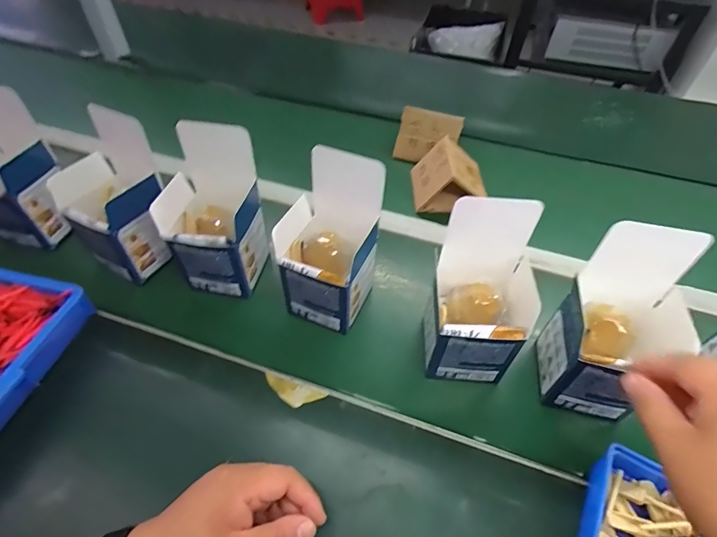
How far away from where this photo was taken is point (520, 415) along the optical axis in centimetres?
43.9

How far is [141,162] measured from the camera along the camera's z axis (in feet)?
1.55

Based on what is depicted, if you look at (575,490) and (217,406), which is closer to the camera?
(575,490)

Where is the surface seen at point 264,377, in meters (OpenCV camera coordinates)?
(-0.100, 0.117, 0.426)

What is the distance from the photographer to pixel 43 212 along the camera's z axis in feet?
1.64

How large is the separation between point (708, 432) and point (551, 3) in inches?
82.55

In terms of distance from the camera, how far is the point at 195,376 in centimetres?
43.2

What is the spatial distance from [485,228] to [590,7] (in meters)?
1.90

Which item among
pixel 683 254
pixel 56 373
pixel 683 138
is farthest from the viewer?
pixel 683 138

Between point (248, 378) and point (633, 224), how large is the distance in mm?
396

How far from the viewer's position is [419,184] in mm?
625

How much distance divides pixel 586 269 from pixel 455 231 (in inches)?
5.13

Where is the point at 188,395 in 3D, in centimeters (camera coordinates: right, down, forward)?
(-18.2, 13.7, 42.7)

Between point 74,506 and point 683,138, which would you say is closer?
point 74,506

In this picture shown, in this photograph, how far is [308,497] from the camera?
310 mm

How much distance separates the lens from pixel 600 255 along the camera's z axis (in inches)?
14.45

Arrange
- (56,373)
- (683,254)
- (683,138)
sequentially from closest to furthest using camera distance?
(683,254), (56,373), (683,138)

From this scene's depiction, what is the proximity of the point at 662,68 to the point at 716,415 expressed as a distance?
2.06m

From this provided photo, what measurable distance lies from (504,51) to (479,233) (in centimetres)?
229.4

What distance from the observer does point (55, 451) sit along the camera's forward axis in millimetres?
382

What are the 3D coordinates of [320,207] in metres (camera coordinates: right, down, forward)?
(-0.044, -0.070, 0.459)

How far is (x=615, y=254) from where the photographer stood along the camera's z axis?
363 mm

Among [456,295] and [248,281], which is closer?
[456,295]
